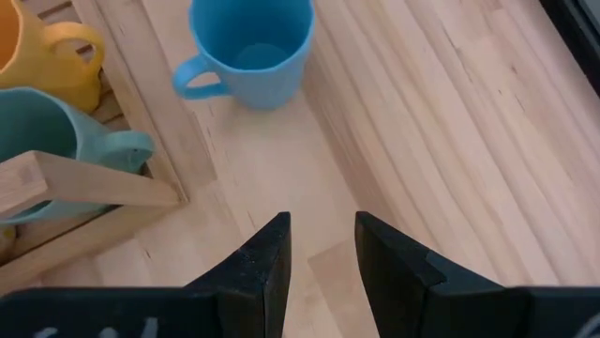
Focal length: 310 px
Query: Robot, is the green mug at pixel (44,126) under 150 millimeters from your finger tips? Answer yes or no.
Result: No.
